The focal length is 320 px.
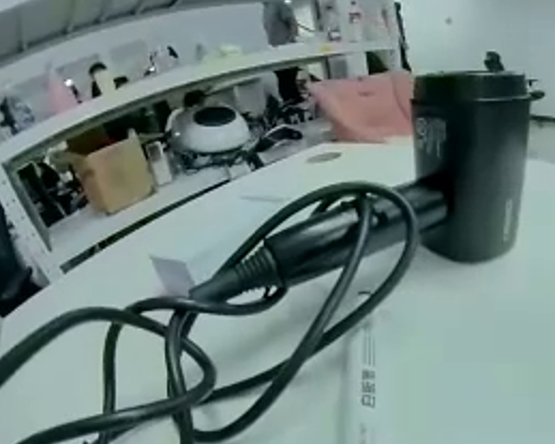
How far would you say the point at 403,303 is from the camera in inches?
7.37

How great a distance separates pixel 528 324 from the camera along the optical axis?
142mm

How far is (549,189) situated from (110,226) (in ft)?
3.95

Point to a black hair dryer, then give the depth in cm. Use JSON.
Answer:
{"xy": [478, 166], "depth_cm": 18.5}

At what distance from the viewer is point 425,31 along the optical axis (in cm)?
477.9

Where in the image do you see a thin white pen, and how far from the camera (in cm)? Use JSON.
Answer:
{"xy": [363, 357], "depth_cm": 14.6}

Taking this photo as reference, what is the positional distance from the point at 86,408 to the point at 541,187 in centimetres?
46.4

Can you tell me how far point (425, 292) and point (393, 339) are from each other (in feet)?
0.16

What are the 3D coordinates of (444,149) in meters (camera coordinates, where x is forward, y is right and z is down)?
(0.195, 0.103, -0.052)

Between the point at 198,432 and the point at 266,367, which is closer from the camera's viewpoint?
the point at 198,432

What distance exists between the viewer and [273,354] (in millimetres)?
181

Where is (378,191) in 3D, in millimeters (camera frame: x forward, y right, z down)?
(176, 54, -18)

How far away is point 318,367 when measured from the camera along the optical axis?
156 mm

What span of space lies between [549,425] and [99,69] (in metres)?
1.40

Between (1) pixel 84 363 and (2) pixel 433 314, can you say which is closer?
(2) pixel 433 314

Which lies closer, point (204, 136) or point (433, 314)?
point (433, 314)

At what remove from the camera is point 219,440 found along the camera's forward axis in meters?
0.13

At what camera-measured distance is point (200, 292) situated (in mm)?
159

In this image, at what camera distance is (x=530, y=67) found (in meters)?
3.80
